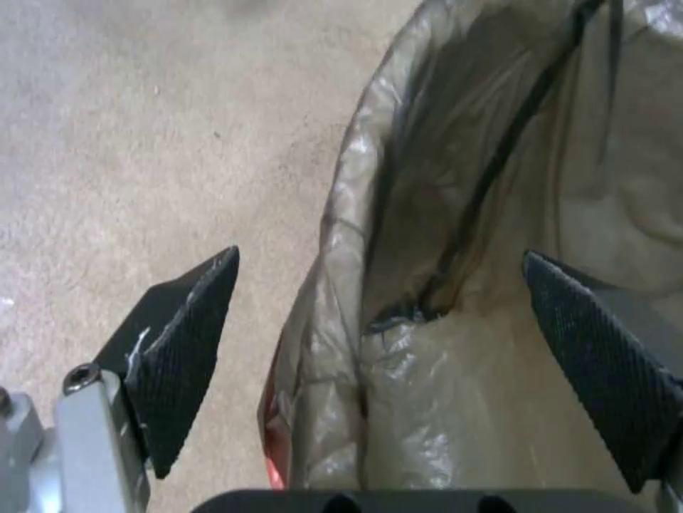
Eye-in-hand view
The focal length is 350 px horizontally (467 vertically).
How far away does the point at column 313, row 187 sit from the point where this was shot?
Roughly 36.3 centimeters.

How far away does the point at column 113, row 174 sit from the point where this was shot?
Roughly 30.9 centimeters.

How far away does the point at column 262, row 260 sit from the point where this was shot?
Roughly 31.8 centimeters.

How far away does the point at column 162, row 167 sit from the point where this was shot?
Roughly 32.4 centimeters.

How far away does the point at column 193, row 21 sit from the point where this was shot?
Roughly 39.3 centimeters.

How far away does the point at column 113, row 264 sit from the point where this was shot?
Roughly 28.3 centimeters.

